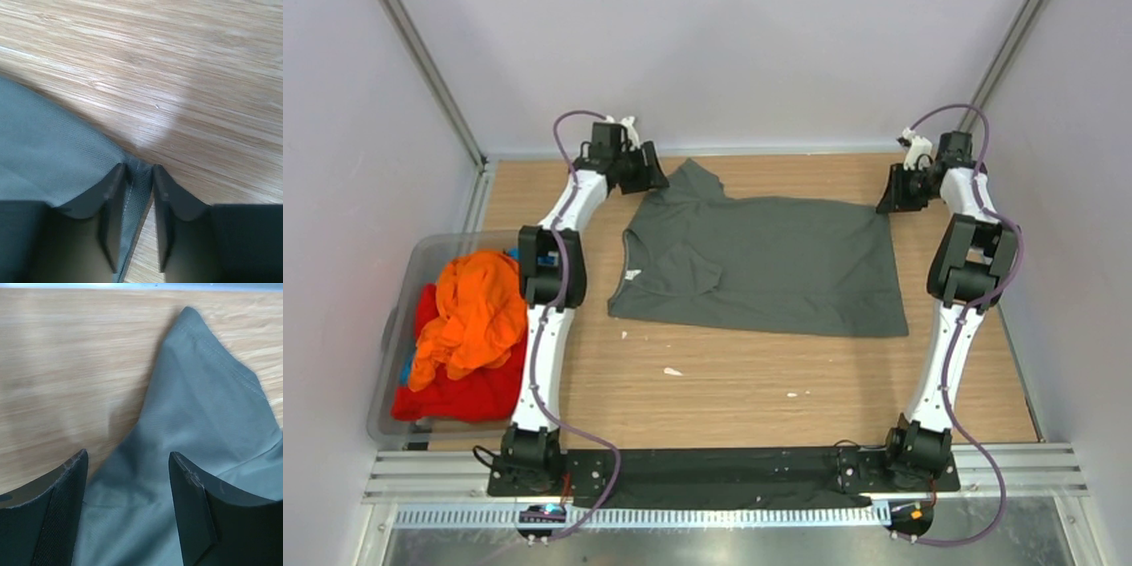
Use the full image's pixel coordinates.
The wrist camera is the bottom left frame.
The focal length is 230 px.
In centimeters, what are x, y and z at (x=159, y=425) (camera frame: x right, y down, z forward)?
(1.3, 0.1, 17.5)

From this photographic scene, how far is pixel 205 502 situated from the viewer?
79 millimetres

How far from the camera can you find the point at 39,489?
0.083 m

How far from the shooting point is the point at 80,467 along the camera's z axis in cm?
12.6

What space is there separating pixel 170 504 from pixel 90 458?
3.09 inches

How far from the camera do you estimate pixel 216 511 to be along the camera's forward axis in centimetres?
6.9

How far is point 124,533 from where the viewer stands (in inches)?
6.70

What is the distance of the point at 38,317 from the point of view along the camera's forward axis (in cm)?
13.2

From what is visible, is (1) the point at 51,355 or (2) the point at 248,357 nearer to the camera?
(1) the point at 51,355

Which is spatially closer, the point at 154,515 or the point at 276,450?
the point at 154,515

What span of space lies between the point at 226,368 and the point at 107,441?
0.125 meters

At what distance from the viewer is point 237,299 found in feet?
0.677

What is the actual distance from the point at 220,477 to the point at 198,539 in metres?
0.140

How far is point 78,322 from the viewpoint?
0.143m

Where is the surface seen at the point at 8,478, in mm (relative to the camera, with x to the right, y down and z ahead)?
(-77, 31, 131)

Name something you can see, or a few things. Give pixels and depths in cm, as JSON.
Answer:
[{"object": "cloth", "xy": [205, 401], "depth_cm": 19.7}]

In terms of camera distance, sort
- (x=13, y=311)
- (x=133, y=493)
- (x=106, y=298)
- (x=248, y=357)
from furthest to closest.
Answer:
(x=248, y=357), (x=133, y=493), (x=106, y=298), (x=13, y=311)

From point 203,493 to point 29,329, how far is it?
0.417 feet
